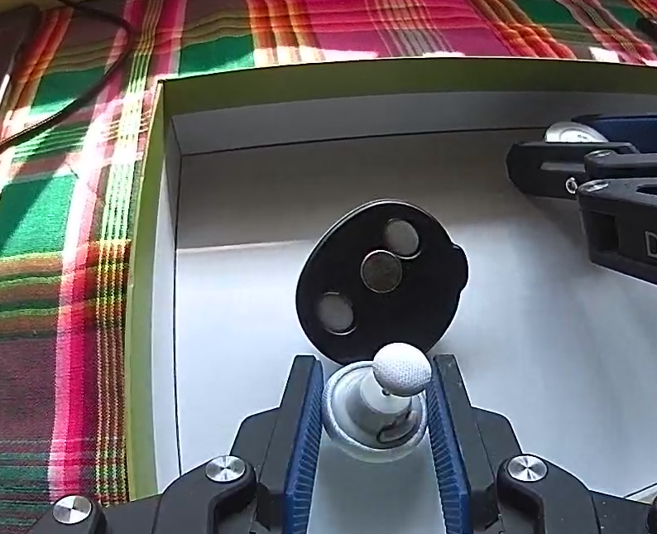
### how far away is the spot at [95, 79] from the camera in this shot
213mm

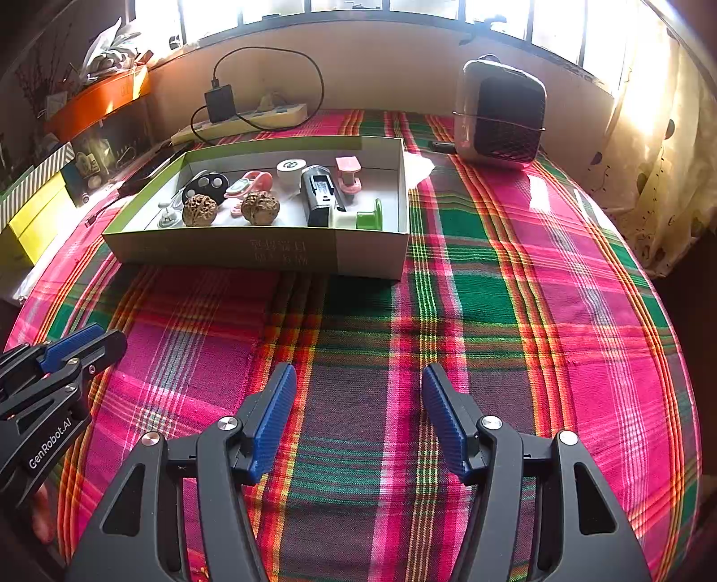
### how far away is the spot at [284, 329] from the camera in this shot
141mm

